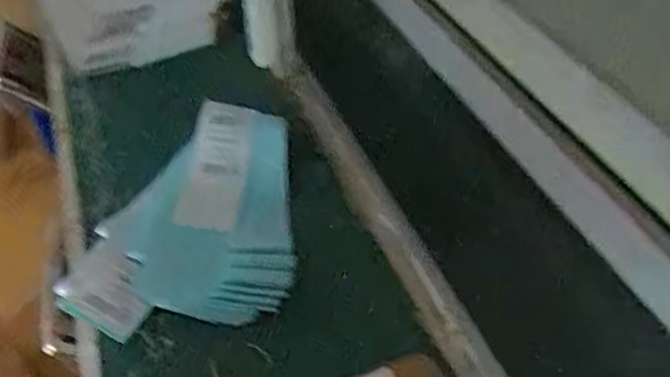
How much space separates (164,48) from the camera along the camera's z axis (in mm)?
1115

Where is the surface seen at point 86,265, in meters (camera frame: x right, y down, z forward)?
(-0.305, 0.095, 0.748)

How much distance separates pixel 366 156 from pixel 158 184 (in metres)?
0.295

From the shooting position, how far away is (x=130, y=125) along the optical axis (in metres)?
0.935

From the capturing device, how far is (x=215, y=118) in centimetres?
85.2

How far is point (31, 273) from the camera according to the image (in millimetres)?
1615

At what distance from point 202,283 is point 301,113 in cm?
33.9

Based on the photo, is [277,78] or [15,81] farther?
[15,81]

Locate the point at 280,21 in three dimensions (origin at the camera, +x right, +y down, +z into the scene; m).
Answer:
(-0.082, -0.250, 0.909)

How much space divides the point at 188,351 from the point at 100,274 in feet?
0.479

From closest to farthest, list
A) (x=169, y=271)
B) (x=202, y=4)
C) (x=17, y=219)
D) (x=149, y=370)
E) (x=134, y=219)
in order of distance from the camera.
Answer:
1. (x=149, y=370)
2. (x=169, y=271)
3. (x=134, y=219)
4. (x=202, y=4)
5. (x=17, y=219)

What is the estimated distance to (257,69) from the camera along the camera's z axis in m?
1.002

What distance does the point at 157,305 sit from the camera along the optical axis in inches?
27.52

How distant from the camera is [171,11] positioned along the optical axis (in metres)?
1.102

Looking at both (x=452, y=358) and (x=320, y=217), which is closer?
(x=452, y=358)

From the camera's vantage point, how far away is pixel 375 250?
0.842 metres

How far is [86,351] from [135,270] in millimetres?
103

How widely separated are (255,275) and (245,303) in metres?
0.036

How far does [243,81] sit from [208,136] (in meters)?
0.216

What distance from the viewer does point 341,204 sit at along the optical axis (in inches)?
36.50

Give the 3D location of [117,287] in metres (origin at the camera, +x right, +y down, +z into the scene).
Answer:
(-0.253, 0.115, 0.705)

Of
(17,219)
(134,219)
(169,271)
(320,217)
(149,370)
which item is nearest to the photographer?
(149,370)
